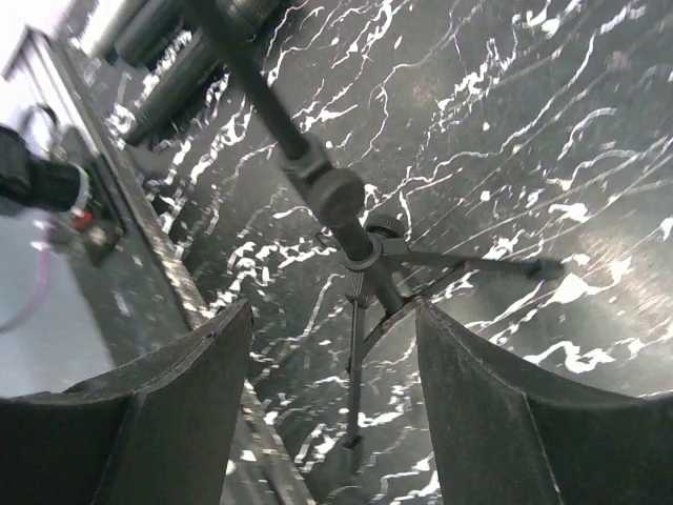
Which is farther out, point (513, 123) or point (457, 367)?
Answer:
Point (513, 123)
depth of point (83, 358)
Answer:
49.8 cm
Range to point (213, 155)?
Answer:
41.3 cm
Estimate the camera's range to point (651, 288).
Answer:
23.4 cm
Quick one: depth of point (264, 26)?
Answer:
39.2 cm
